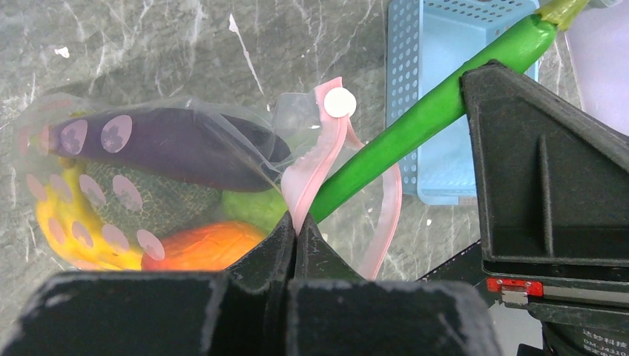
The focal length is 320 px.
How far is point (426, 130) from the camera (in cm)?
13.7
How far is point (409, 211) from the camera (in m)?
0.479
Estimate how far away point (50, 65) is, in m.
0.318
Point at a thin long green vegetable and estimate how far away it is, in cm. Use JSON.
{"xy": [525, 41], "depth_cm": 11.1}
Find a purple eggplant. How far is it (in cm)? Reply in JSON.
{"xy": [121, 137], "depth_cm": 20.6}
